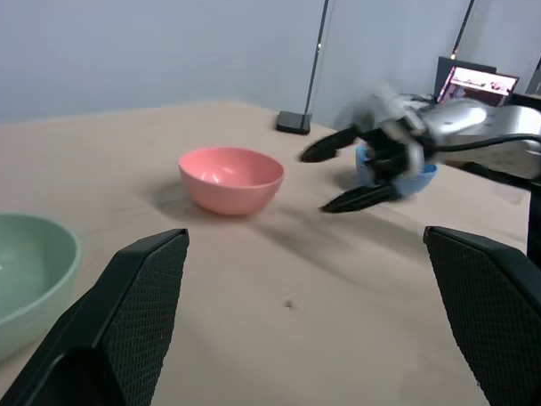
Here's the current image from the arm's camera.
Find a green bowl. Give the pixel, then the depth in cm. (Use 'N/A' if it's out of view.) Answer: x=26, y=279, 26.9cm
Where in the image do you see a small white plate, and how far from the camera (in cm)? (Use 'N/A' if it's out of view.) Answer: N/A
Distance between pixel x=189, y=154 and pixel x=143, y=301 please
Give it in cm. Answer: 39.2
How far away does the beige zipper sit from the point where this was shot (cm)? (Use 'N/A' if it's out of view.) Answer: N/A
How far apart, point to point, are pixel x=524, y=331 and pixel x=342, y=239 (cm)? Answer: 34.4
